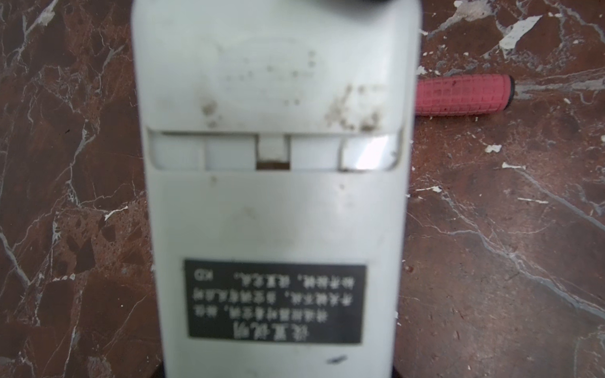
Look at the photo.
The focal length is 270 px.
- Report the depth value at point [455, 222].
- Approximately 17.6 centimeters
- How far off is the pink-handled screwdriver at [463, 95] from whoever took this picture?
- Approximately 16.7 centimeters
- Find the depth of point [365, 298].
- Approximately 5.5 centimeters
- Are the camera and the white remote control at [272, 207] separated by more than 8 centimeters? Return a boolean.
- False
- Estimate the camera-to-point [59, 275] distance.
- Approximately 22.9 centimeters
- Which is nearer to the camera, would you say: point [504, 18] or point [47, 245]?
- Point [504, 18]
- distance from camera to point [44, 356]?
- Approximately 22.0 centimeters
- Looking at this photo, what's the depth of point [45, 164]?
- Approximately 25.3 centimeters
